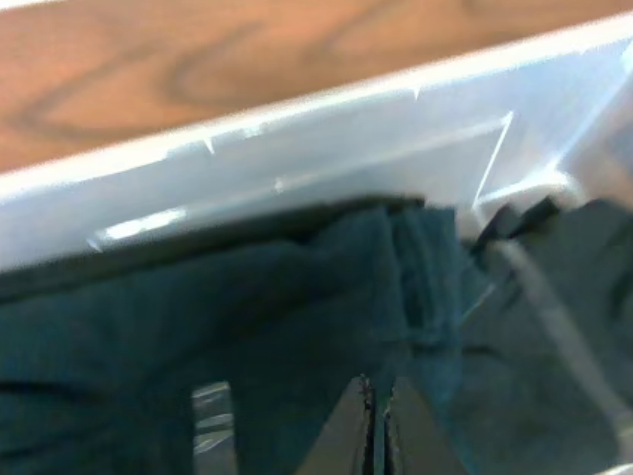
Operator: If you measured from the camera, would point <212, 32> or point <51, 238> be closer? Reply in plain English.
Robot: Point <51, 238> sits closer.
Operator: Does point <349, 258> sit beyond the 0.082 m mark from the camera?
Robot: Yes.
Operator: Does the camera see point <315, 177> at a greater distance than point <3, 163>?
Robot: No.
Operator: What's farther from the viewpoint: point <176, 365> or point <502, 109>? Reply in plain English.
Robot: Point <502, 109> lies farther out.
